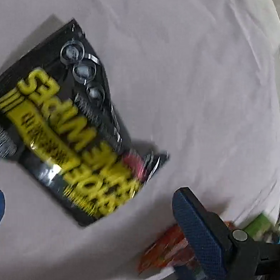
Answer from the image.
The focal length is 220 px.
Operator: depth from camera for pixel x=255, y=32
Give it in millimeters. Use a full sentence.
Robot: Measured from the camera, pixel x=255, y=32 is 146 millimeters away.
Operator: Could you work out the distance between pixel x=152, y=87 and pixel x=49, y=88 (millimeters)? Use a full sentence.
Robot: Between pixel x=152, y=87 and pixel x=49, y=88, the distance is 57 millimeters.
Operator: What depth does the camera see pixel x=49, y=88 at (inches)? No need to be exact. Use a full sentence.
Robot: In camera coordinates, pixel x=49, y=88 has a depth of 4 inches.
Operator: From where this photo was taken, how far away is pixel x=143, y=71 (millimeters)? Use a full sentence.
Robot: Pixel x=143, y=71 has a depth from the camera of 114 millimeters.
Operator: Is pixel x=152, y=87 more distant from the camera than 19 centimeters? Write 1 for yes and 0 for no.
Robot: 0
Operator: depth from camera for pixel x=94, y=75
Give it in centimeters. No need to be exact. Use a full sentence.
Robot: Along the camera's viewing axis, pixel x=94, y=75 is 10 centimeters out.
